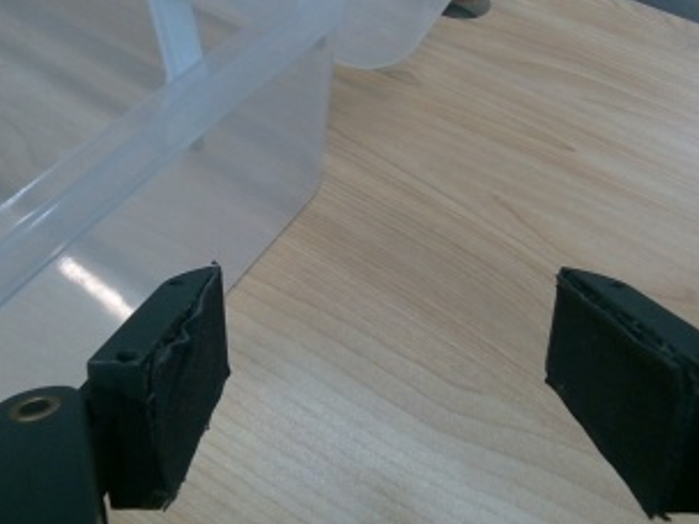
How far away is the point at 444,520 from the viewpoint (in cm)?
16.1

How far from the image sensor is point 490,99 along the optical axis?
0.928 ft

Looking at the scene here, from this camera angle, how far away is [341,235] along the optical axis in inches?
8.66

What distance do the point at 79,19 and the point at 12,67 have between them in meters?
0.051

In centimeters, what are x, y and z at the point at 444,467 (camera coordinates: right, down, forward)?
(3.3, 7.1, 17.0)

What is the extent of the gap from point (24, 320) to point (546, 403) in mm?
197

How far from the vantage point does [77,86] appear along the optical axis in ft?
0.838

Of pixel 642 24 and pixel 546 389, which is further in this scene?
pixel 642 24

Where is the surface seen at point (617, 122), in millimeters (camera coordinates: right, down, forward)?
(151, -78, 283)

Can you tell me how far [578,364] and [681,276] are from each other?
173 millimetres

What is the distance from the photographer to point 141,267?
0.200m

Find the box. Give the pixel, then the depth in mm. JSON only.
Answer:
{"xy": [86, 221], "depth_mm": 104}

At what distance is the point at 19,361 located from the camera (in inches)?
6.85

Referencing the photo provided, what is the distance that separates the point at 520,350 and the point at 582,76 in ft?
0.640

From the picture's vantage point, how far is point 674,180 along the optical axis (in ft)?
0.858

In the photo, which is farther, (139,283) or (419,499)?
(139,283)

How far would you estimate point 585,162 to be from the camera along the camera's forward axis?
0.262m

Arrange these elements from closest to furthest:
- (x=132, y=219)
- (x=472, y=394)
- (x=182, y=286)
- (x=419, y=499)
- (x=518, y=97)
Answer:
1. (x=182, y=286)
2. (x=419, y=499)
3. (x=472, y=394)
4. (x=132, y=219)
5. (x=518, y=97)
